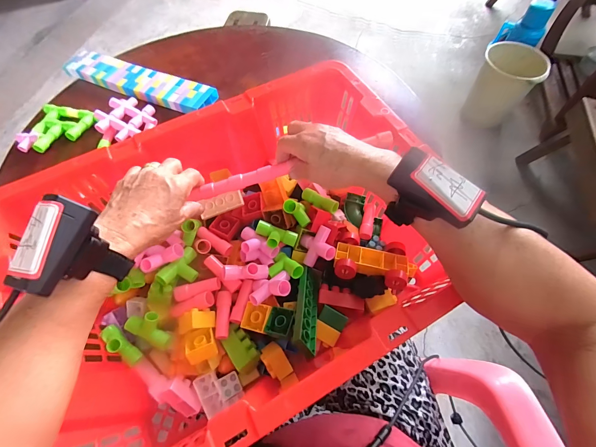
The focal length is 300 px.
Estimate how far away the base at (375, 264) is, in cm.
40.2
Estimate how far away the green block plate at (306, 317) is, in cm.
36.6
